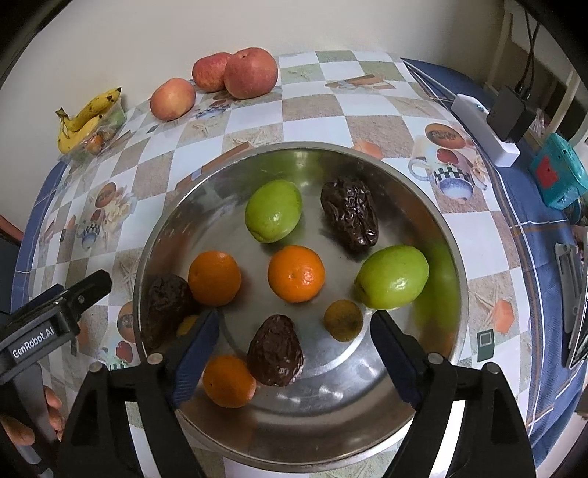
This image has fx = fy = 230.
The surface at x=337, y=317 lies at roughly 13.0 cm from the camera.
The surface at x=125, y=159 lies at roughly 25.2 cm from the camera.
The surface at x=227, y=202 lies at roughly 18.4 cm from the camera.
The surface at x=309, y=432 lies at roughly 11.5 cm from the camera.
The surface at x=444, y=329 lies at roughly 11.5 cm from the camera.
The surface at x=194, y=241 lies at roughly 17.7 cm from the camera.
